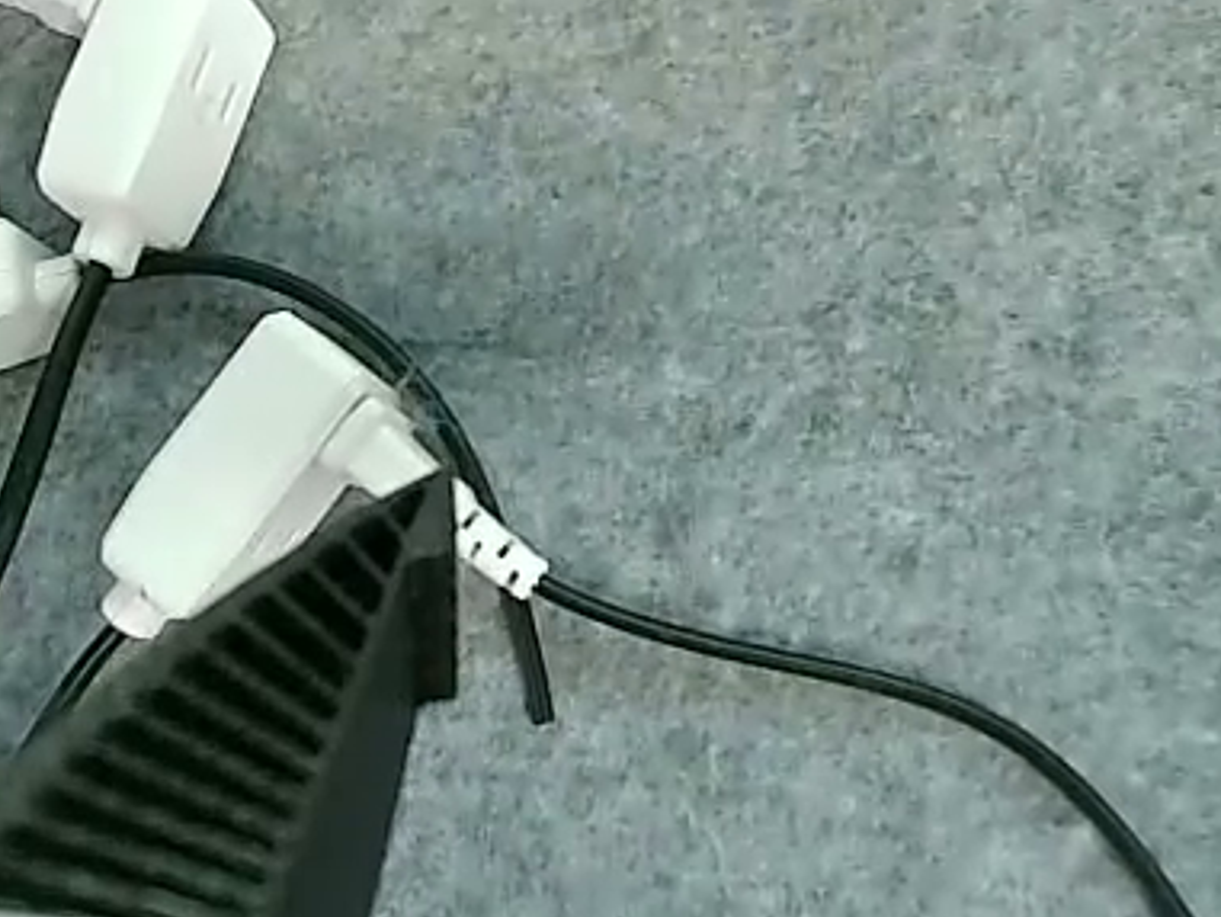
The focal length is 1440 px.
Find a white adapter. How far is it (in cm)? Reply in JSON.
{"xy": [177, 43], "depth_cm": 24.4}
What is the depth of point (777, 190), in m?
0.242
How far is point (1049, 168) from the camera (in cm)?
23.2
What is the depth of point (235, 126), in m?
0.264
